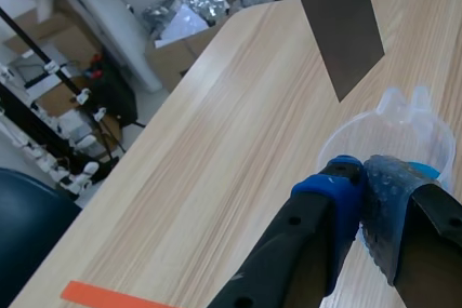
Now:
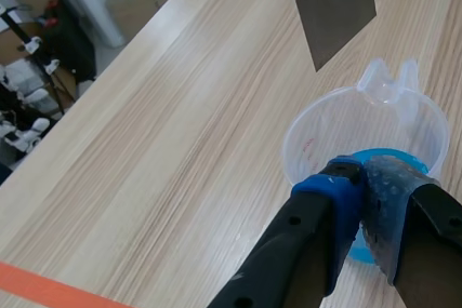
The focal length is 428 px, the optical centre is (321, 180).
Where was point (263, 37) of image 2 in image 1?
[292, 73]
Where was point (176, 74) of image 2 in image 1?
[219, 112]
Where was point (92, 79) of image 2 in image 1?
[135, 123]
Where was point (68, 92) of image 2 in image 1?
[114, 136]
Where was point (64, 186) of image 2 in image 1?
[129, 215]
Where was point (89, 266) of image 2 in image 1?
[156, 281]
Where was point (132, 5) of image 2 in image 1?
[168, 53]
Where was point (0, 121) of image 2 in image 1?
[56, 167]
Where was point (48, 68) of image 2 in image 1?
[96, 116]
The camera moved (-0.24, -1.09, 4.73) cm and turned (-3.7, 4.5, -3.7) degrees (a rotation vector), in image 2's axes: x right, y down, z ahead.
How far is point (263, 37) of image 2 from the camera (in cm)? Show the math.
Match in image 1: (292, 73)
Lens distortion: small
Without the rotation = (292, 73) rotated by (3.7, -4.5, 3.7) degrees = (265, 39)
Disparity in x = 265 - 263 = 2 px, too small to triangulate
Depth by eye: about 48.9 cm
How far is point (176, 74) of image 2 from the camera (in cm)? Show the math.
Match in image 1: (219, 112)
Lens distortion: small
Without the rotation = (219, 112) rotated by (3.7, -4.5, 3.7) degrees = (187, 74)
Disparity in x = 187 - 176 = 11 px
Pixels from centre = 187 - 321 = -134 px
Depth = (focal length * move right - pixels from centre * move ahead) / disparity = (428 * (-0.24) - (-134) * 4.73) / 11 = (-102.72 - (-633.82)) / 11 = 531.1 / 11 = 48.3 cm
